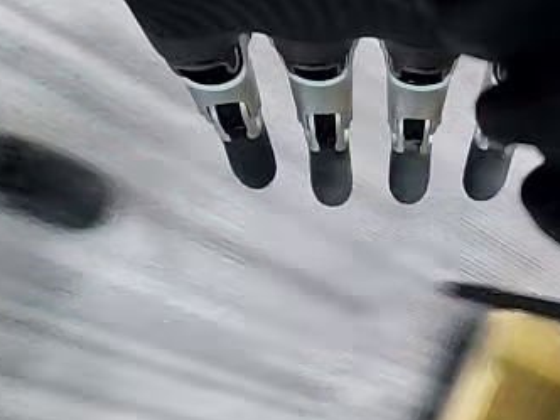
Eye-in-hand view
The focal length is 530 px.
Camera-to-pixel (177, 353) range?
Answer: 58.1 centimeters
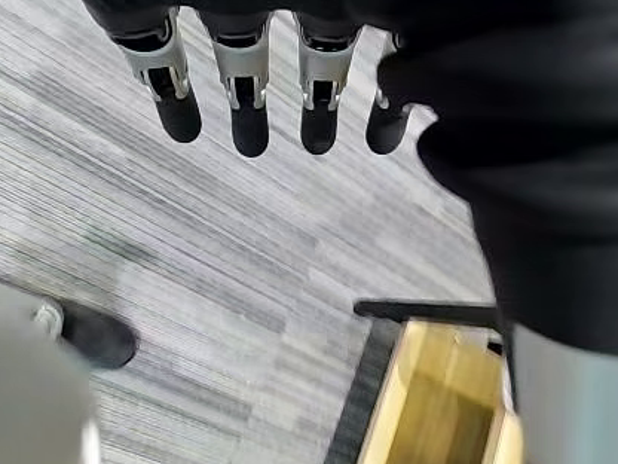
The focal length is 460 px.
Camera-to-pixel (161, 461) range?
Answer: 52.6 centimeters
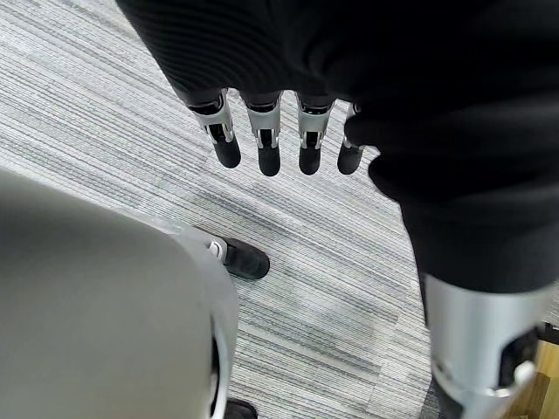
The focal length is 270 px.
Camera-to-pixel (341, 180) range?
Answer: 58.4 centimeters
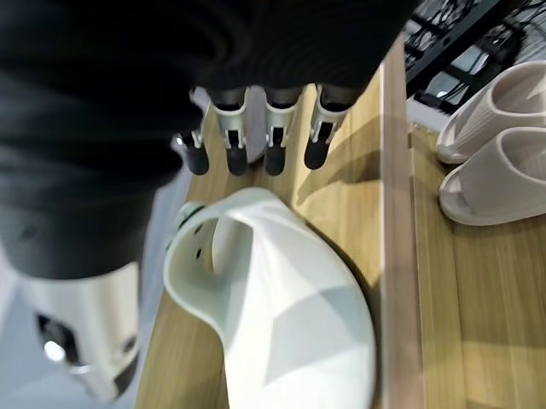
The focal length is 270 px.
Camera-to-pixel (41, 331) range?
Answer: 6.3 centimeters
